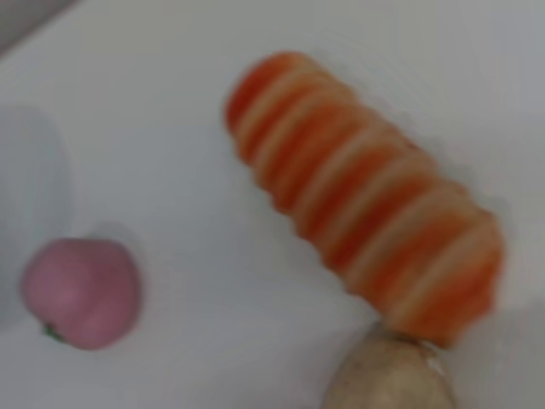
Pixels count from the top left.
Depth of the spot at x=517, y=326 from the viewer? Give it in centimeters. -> Depth: 20.3 cm.
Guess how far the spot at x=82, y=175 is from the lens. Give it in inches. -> About 13.3 in.
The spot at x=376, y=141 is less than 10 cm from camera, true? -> no
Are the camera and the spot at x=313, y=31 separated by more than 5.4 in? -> yes
